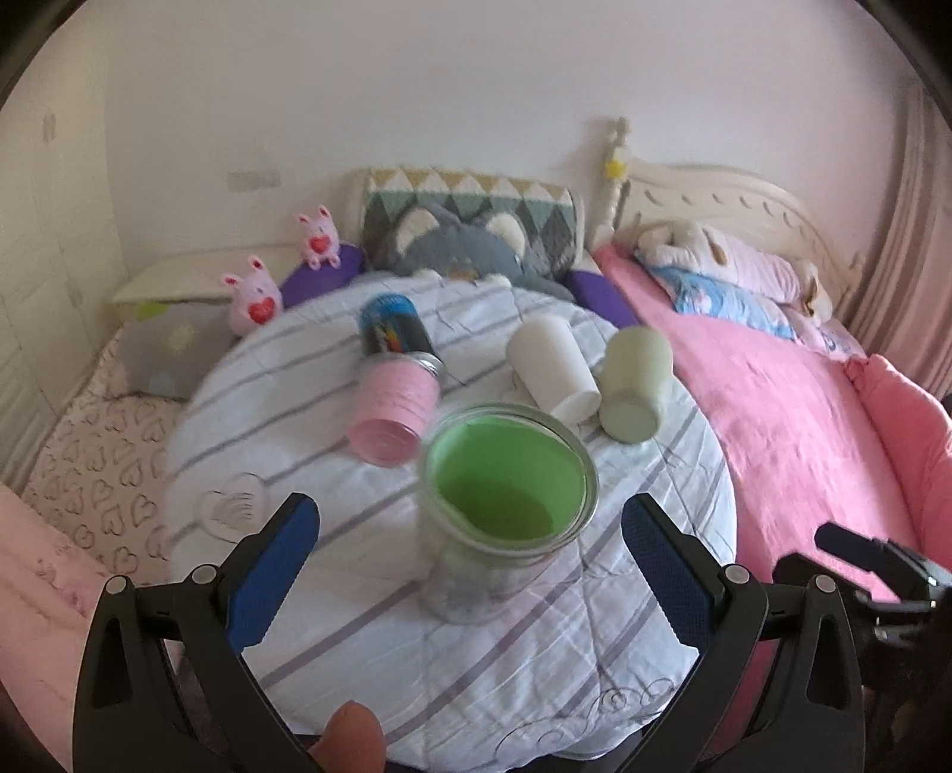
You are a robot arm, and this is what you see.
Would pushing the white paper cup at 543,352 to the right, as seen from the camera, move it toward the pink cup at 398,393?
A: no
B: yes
A
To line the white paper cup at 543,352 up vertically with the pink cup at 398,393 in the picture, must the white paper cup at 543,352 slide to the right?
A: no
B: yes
A
